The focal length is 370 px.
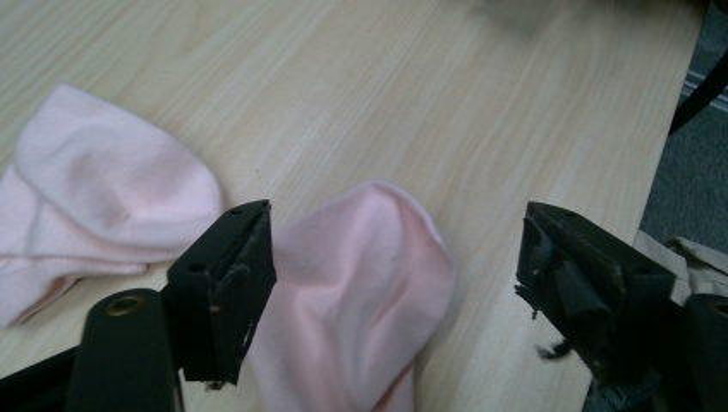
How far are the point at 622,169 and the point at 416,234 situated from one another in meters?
0.11

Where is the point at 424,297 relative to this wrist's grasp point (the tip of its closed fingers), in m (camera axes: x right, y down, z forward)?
(0.015, 0.030, 0.038)

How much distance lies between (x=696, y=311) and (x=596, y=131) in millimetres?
148

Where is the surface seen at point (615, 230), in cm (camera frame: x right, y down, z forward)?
(11.3, 1.1, 16.6)

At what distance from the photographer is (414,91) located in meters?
0.20

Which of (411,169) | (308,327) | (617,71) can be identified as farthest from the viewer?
(617,71)

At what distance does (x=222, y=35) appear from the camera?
0.21 meters

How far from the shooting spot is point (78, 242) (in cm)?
14.4

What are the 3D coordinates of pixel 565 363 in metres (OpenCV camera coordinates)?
(0.079, 0.062, 0.146)

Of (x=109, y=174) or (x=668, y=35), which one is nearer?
(x=109, y=174)

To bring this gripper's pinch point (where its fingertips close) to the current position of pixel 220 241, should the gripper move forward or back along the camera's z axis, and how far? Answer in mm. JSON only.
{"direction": "back", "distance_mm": 35}

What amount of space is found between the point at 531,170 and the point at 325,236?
10.3 centimetres

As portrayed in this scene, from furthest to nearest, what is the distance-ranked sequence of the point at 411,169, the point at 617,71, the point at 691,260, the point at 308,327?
the point at 691,260 > the point at 617,71 > the point at 411,169 > the point at 308,327

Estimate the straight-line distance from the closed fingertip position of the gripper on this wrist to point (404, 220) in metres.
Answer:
0.05

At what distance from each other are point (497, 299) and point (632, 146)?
4.21 inches

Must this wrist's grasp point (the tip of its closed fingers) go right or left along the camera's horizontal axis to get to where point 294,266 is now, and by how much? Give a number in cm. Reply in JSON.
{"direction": "left", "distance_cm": 3.9}

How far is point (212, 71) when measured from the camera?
0.654 feet

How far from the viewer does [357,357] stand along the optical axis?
0.14m

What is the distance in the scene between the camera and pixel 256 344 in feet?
0.45

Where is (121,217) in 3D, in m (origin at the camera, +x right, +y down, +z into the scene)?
(-0.099, 0.004, 0.151)

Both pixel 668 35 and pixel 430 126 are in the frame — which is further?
pixel 668 35

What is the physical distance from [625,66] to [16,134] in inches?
12.56

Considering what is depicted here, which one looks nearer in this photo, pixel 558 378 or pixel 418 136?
pixel 558 378

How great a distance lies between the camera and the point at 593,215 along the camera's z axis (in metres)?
0.17

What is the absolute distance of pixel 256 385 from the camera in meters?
0.14

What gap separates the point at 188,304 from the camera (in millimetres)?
67

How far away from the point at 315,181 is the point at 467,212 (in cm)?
7.2
